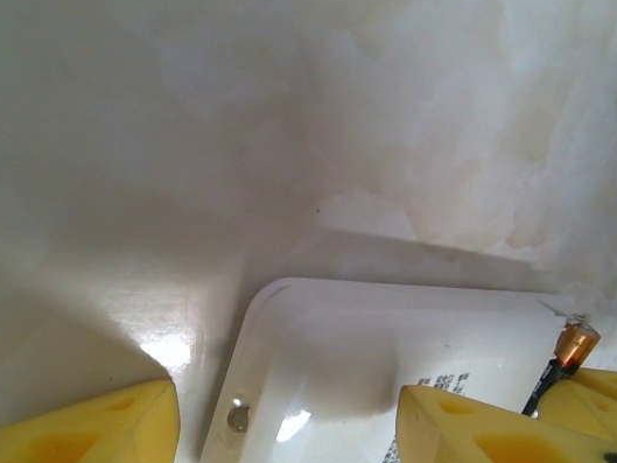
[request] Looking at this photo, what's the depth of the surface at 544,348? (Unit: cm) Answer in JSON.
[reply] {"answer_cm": 13.1}
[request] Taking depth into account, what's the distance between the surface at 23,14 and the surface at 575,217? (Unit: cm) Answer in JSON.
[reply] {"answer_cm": 15.0}
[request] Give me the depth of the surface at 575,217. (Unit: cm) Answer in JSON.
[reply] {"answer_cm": 14.6}
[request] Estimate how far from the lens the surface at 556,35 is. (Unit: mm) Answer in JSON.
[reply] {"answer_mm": 110}
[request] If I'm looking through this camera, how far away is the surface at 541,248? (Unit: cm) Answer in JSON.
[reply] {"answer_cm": 14.2}
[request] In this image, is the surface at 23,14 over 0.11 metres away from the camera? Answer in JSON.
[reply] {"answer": false}
